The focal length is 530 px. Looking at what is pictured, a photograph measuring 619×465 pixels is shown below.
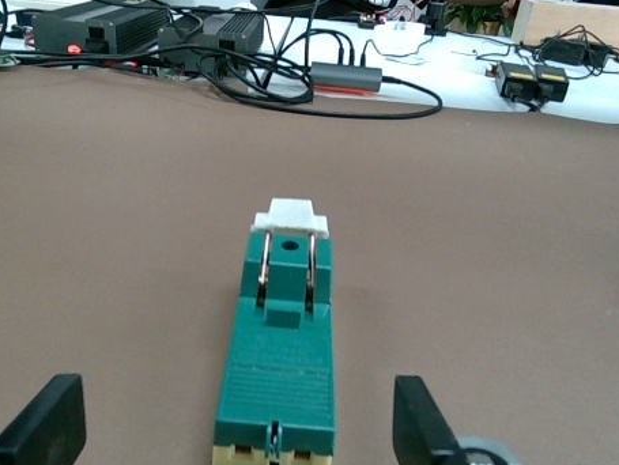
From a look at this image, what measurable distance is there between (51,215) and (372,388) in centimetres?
24.0

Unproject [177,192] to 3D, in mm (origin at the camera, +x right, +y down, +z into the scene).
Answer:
(-99, -30, 391)

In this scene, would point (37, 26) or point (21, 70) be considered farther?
point (37, 26)

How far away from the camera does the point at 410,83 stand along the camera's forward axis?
0.697 meters

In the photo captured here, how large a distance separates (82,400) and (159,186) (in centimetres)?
26.4

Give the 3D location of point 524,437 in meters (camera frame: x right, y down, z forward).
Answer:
(0.091, 0.087, 0.231)

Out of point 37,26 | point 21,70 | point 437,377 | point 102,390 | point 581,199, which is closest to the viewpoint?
point 102,390

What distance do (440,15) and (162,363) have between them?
3.830 feet

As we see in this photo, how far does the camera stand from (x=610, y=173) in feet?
1.684

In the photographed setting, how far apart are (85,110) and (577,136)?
0.536 metres

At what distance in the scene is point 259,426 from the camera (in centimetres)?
18.5

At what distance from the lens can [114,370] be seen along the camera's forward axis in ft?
0.775

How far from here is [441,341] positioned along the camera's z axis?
279mm

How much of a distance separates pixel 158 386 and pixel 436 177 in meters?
0.314

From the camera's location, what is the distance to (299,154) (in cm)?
47.8

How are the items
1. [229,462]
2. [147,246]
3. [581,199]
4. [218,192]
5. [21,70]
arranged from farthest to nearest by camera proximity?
[21,70]
[581,199]
[218,192]
[147,246]
[229,462]

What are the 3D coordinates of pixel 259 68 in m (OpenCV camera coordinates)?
(-0.068, -0.219, 0.693)

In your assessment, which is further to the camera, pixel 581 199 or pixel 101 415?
pixel 581 199

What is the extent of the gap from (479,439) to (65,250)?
246 millimetres

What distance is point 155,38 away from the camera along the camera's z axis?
0.792 m

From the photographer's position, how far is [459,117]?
623 mm

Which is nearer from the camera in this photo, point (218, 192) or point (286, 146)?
point (218, 192)

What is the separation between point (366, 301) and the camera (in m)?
0.302
